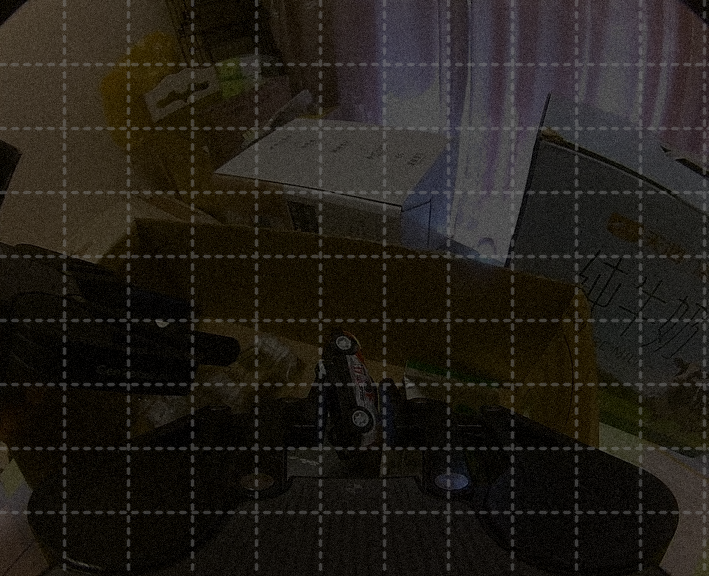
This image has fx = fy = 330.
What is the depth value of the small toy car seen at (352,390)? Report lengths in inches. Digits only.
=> 4.6
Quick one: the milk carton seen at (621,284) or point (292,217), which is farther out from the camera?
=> point (292,217)
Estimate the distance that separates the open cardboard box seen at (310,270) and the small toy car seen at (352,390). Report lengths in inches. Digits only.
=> 4.4
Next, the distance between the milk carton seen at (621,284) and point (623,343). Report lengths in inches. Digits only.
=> 1.9
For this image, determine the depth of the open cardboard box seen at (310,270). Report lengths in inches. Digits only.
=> 8.3
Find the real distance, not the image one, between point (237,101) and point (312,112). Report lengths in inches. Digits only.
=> 9.0
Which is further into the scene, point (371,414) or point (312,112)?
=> point (312,112)
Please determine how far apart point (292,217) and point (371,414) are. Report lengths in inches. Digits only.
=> 7.1
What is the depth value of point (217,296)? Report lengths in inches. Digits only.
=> 10.9
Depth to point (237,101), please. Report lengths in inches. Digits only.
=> 31.2
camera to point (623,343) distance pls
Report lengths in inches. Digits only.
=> 6.0
